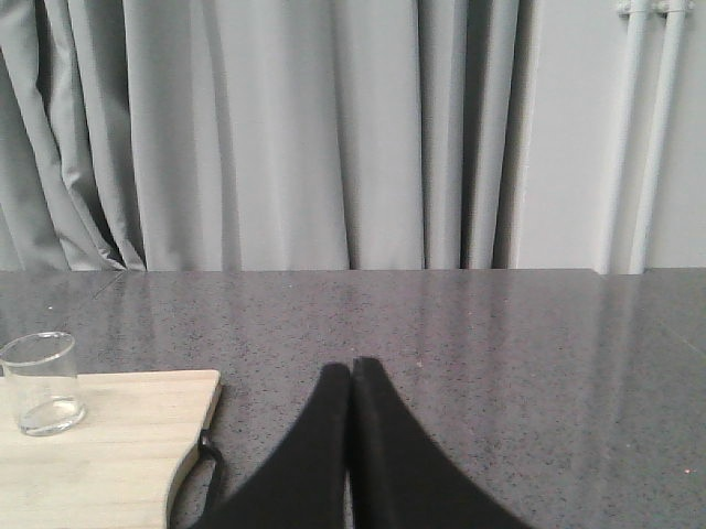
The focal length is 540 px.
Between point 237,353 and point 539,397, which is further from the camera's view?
point 237,353

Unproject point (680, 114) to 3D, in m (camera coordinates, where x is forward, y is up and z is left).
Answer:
(0.723, 0.185, -0.429)

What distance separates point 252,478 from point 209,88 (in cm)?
74.2

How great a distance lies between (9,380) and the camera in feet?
1.264

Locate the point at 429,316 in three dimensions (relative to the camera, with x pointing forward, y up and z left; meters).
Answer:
(0.631, -0.075, -0.085)

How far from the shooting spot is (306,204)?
0.761 meters

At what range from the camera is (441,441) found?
414mm

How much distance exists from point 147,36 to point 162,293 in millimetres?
328

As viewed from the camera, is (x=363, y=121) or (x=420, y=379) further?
(x=363, y=121)

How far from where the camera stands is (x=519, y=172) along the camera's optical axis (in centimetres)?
76.5

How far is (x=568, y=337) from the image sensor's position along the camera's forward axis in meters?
0.580

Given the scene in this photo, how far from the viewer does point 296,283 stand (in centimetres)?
73.6

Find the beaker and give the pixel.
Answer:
(43,384)

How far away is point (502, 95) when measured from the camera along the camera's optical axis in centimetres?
73.0

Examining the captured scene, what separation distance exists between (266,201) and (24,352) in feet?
1.384

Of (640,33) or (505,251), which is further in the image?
(505,251)

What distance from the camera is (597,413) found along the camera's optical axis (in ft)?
1.467

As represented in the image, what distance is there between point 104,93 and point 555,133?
0.598 meters
